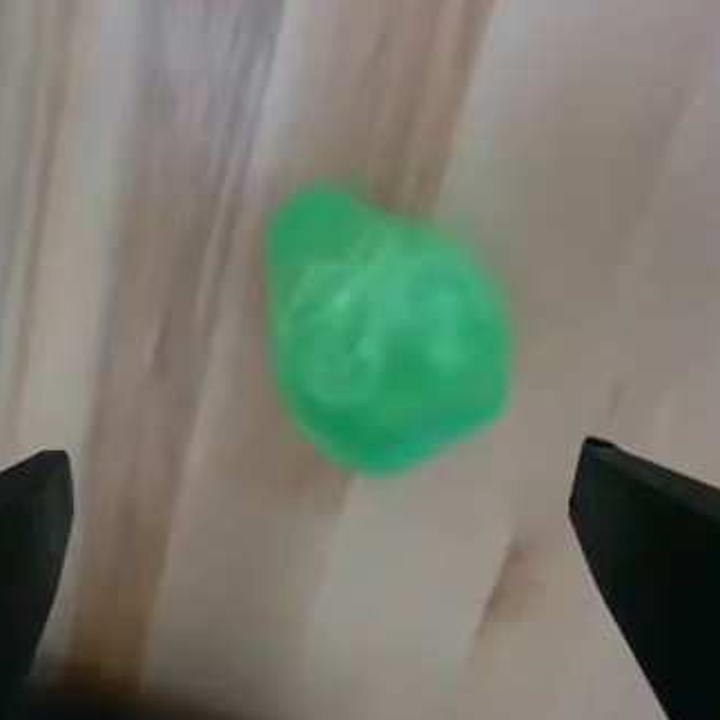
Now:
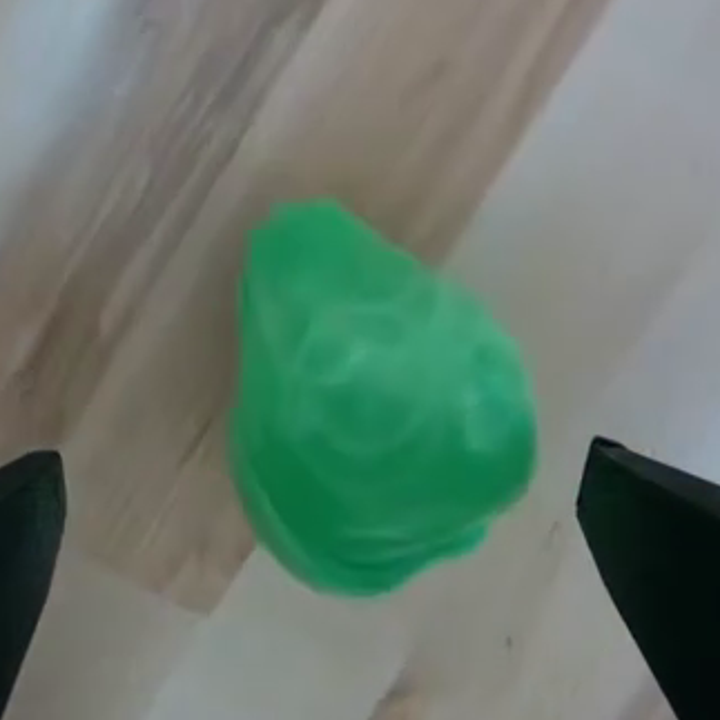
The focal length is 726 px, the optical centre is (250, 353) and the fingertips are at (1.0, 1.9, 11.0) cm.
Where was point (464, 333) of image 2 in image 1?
[398, 270]
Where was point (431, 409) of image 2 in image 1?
[377, 331]
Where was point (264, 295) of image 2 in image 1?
[270, 274]
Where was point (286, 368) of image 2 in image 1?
[281, 326]
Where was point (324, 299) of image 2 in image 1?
[306, 266]
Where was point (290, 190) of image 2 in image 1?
[294, 186]
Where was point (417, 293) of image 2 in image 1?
[368, 243]
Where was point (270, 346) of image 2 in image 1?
[275, 312]
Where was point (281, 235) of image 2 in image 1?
[285, 224]
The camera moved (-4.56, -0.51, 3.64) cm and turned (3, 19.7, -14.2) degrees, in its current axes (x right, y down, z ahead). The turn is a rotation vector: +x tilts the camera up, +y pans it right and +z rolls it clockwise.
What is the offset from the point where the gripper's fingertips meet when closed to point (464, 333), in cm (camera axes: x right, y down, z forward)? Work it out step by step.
Match in image 1: (398, 270)
Lens distortion: small
Without the rotation = (398, 270) rotated by (-3, -19.7, 14.2) degrees = (159, 317)
Disparity in x = 159 - 464 = -305 px
Pixels from centre = 159 - 250 = -91 px
Depth = (focal length × move right - pixels from centre × move ahead) / disparity = (726 × (-4.56) - (-91) × 3.64) / (-305) = (-3310.56 - (-331.24)) / (-305) = -2979.32 / (-305) = 9.8 cm
Right of the camera = (x - centre x) × depth / focal length = (464 - 250) × 9.8 / 726 = 2.9 cm
Down from the camera = (y - centre y) × depth / focal length = (333 - 353) × 9.8 / 726 = -0.3 cm
Offset = (right, down, depth) - fingertips = (2.9, -0.3, 9.8) - (1.0, 1.9, 11.0) = (1.9, -2.2, -1.2) cm
Between the fingers? no
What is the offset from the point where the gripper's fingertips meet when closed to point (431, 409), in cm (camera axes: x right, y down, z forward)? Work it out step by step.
Match in image 1: (377, 331)
Lens distortion: small
Without the rotation = (377, 331) rotated by (-3, -19.7, 14.2) degrees = (124, 370)
Disparity in x = 124 - 431 = -307 px
Pixels from centre = 124 - 250 = -126 px
Depth = (focal length × move right - pixels from centre × move ahead) / disparity = (726 × (-4.56) - (-126) × 3.64) / (-307) = (-3310.56 - (-458.64)) / (-307) = -2851.92 / (-307) = 9.3 cm
Right of the camera = (x - centre x) × depth / focal length = (431 - 250) × 9.3 / 726 = 2.3 cm
Down from the camera = (y - centre y) × depth / focal length = (409 - 353) × 9.3 / 726 = 0.7 cm
Offset = (right, down, depth) - fingertips = (2.3, 0.7, 9.3) - (1.0, 1.9, 11.0) = (1.3, -1.2, -1.7) cm
Between the fingers? maybe
